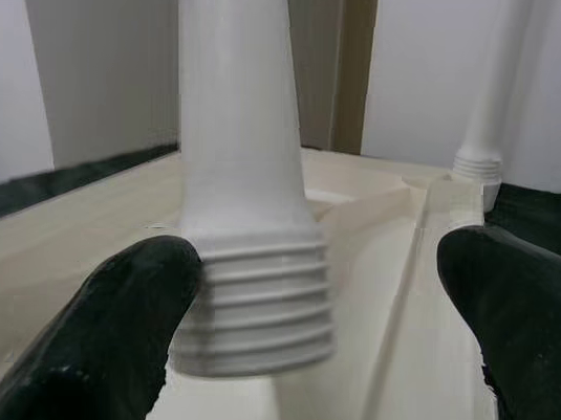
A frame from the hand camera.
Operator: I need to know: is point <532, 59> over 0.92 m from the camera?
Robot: No
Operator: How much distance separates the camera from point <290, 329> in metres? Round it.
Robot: Maybe 0.10 m.
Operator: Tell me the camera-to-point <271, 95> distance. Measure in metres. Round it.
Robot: About 0.11 m.
